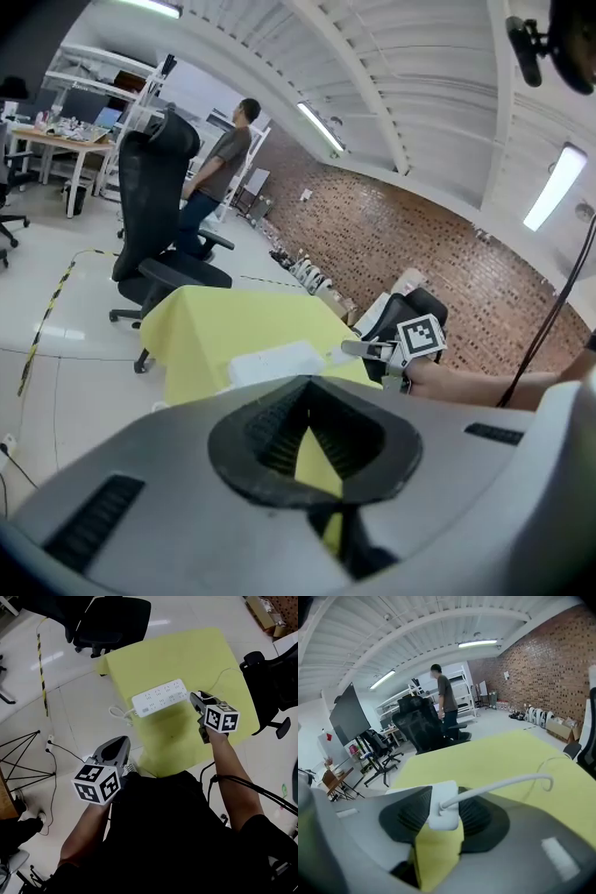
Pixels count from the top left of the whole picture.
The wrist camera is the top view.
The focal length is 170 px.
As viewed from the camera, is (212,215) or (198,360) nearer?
(198,360)

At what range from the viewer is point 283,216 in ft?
13.650

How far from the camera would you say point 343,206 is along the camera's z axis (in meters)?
3.101

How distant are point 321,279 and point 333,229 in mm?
1070

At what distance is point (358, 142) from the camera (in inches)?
102.18

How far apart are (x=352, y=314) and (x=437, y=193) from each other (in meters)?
2.338

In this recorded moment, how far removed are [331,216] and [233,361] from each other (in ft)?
11.619

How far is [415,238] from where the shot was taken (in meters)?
2.224

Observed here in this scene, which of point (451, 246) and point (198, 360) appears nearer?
point (198, 360)

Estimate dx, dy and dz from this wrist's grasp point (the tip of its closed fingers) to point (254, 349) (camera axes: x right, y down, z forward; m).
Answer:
(-0.106, 0.061, 0.252)

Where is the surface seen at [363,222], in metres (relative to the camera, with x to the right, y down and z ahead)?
(1.144, -1.315, 2.805)

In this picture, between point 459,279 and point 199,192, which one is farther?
point 459,279

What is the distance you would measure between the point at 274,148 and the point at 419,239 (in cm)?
572.8

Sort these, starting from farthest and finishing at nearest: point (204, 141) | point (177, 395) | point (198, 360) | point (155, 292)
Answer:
point (204, 141) > point (155, 292) > point (177, 395) > point (198, 360)

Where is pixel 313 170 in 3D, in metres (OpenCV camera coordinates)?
(0.355, -3.087, 3.670)

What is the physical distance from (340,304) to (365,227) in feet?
4.702

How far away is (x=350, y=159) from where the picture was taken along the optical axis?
10.072 ft

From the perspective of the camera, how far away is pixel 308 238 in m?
3.582

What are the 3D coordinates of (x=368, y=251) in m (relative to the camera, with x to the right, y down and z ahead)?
(1.161, -0.780, 2.718)

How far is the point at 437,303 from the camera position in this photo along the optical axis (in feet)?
3.450

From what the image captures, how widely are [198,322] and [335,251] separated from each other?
3.070 m

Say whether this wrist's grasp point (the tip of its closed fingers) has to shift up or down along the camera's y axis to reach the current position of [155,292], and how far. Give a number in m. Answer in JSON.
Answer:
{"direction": "up", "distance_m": 0.065}

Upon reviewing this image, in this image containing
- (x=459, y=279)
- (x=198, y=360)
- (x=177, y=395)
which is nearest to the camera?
(x=198, y=360)

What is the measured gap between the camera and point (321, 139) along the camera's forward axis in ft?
9.888

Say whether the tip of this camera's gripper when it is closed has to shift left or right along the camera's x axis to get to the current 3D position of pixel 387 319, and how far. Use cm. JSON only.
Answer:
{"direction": "right", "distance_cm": 64.0}

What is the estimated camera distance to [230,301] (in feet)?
1.466

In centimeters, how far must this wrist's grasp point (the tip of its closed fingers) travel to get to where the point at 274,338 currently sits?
33.3
